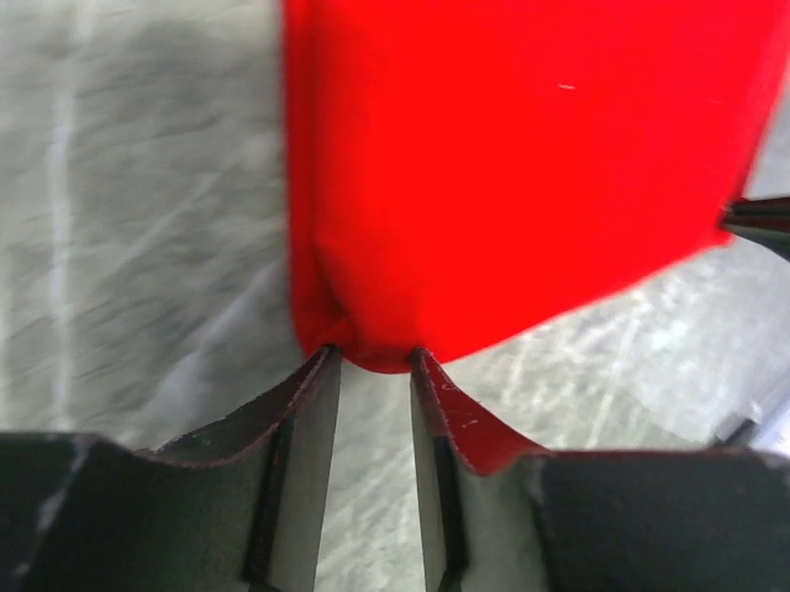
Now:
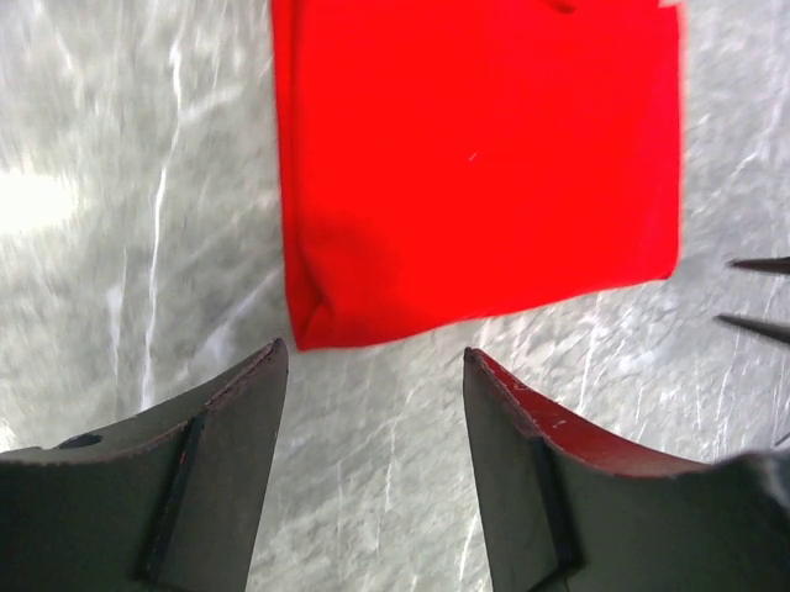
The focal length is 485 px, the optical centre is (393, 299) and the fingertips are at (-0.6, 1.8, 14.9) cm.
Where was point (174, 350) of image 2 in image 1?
[110, 404]
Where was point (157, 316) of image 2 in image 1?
[74, 356]
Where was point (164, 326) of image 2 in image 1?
[89, 370]
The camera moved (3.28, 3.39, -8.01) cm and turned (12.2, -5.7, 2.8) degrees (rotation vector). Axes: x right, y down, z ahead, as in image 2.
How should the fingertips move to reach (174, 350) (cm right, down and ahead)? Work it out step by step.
In image 1: (110, 404)
Lens distortion: small
With the camera's turn undone = (110, 404) rotated by (-12.2, 5.7, -2.8) degrees = (162, 524)
Disparity in y = 524 - 350 = 174 px
Pixels from centre = 524 - 299 = 225 px
Depth = (focal length * move down - pixels from centre * move ahead) / disparity = (485 * 3.39 - 225 * (-8.01)) / 174 = (1644.15 - (-1802.25)) / 174 = 3446.4 / 174 = 19.8 cm
Right of the camera = (x - centre x) * depth / focal length = (174 - 393) * 19.8 / 485 = -8.9 cm
Down from the camera = (y - centre y) * depth / focal length = (350 - 299) * 19.8 / 485 = 2.1 cm
Offset = (right, down, depth) - fingertips = (-8.9, 2.1, 19.8) - (-0.6, 1.8, 14.9) = (-8.3, 0.3, 4.9) cm
Would closing now pinch that exact spot? no
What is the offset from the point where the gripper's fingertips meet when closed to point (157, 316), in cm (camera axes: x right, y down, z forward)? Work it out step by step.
In image 1: (74, 356)
Lens distortion: small
With the camera's turn undone = (74, 356) rotated by (-12.2, 5.7, -2.8) degrees = (131, 473)
Disparity in y = 473 - 316 = 157 px
Pixels from centre = 473 - 299 = 174 px
Depth = (focal length * move down - pixels from centre * move ahead) / disparity = (485 * 3.39 - 174 * (-8.01)) / 157 = (1644.15 - (-1393.74)) / 157 = 3037.89 / 157 = 19.3 cm
Right of the camera = (x - centre x) * depth / focal length = (157 - 393) * 19.3 / 485 = -9.4 cm
Down from the camera = (y - centre y) * depth / focal length = (316 - 299) * 19.3 / 485 = 0.7 cm
Offset = (right, down, depth) - fingertips = (-9.4, 0.7, 19.3) - (-0.6, 1.8, 14.9) = (-8.8, -1.1, 4.4) cm
Would closing now pinch that exact spot? no
